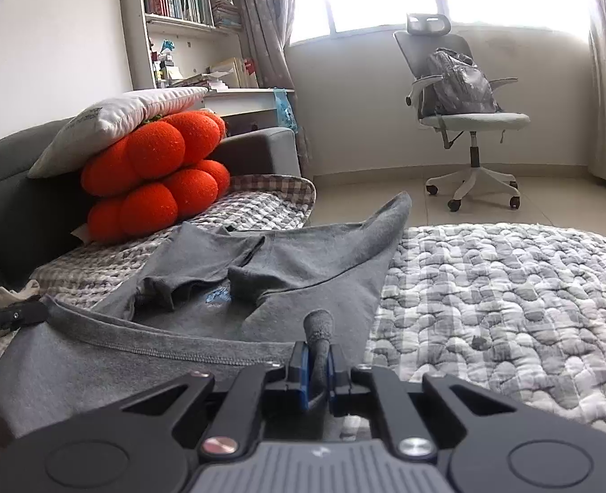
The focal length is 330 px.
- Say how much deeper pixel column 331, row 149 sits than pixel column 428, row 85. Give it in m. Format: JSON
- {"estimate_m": 0.79}
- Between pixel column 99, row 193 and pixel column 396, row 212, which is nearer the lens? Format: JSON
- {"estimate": "pixel column 396, row 212"}
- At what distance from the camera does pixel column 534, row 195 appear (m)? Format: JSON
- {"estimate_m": 1.52}
